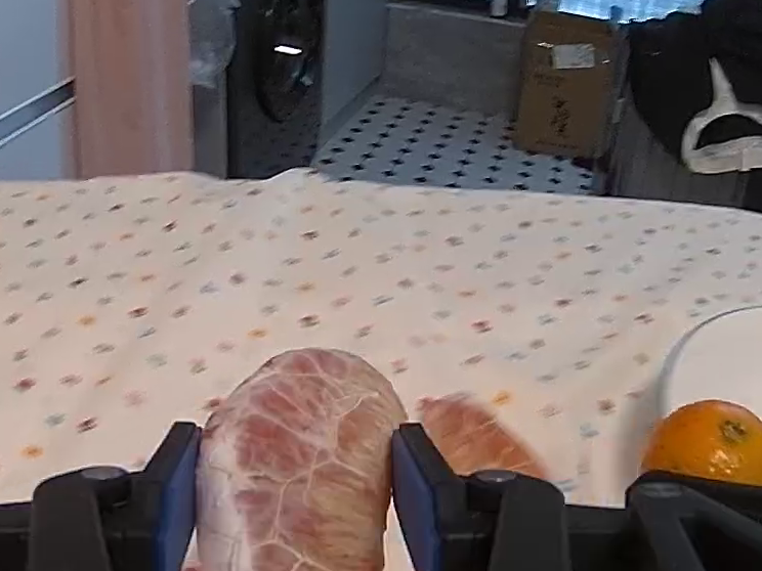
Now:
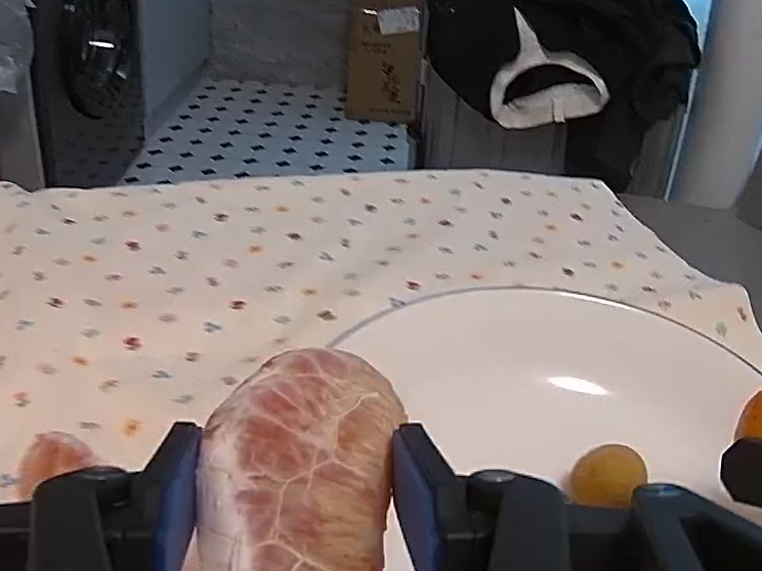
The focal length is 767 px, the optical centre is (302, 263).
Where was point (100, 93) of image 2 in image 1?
[284, 98]
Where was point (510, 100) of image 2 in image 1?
[701, 146]
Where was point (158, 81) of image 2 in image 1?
[335, 92]
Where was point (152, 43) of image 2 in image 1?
[332, 55]
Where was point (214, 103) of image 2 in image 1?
[385, 120]
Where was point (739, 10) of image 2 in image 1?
out of view
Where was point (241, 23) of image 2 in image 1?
[415, 43]
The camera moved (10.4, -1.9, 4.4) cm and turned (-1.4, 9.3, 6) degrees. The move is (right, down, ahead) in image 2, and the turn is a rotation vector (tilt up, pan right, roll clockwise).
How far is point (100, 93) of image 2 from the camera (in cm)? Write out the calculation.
In image 1: (284, 98)
Lens distortion: too large to triangulate
Estimated depth ≈ 183.0 cm
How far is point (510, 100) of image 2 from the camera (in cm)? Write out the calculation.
In image 1: (701, 146)
Lens distortion: too large to triangulate
Estimated depth ≈ 110.1 cm
